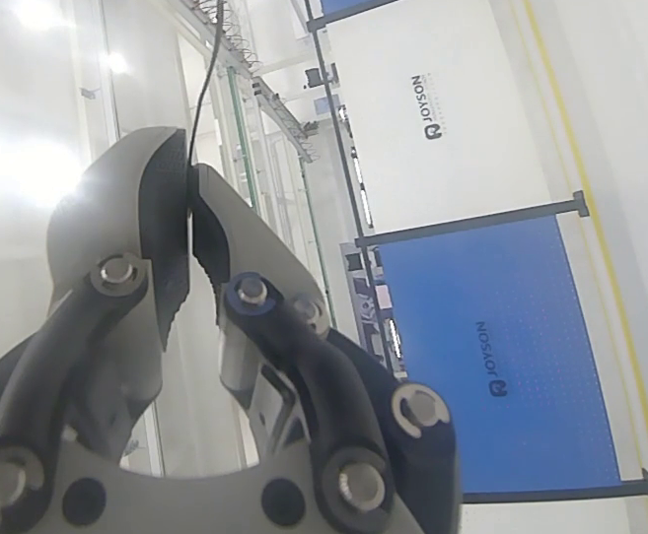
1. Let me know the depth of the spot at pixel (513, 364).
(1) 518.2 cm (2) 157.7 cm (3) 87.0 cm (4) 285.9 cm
(4) 285.9 cm
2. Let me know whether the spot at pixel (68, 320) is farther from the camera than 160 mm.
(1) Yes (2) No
(2) No
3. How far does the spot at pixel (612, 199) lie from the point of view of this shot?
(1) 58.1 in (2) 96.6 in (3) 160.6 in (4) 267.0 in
(2) 96.6 in
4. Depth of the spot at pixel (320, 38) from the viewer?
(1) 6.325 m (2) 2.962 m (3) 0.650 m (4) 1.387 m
(2) 2.962 m
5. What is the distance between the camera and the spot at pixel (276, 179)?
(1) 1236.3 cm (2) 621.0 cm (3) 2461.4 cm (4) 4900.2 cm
(2) 621.0 cm
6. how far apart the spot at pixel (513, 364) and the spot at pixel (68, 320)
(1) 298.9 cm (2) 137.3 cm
(1) 298.9 cm
